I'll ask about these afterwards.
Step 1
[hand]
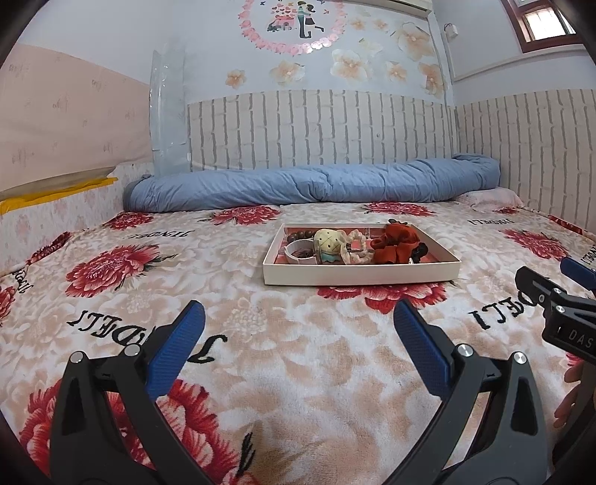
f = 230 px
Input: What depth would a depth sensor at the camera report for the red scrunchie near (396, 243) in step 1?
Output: 0.374 metres
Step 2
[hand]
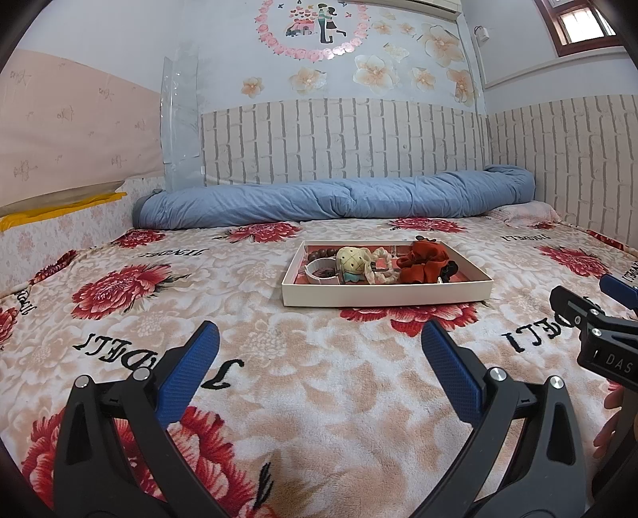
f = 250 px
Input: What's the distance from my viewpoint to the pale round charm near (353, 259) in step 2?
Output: 0.430 metres
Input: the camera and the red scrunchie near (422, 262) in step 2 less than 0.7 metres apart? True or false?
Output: True
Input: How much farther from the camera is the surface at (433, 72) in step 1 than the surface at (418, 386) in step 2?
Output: 0.909 metres
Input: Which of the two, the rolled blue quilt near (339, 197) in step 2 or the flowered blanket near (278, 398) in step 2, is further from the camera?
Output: The rolled blue quilt
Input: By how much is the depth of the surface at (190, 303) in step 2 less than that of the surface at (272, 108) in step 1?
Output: 0.858 metres
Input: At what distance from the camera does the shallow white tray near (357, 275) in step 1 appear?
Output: 0.330 metres
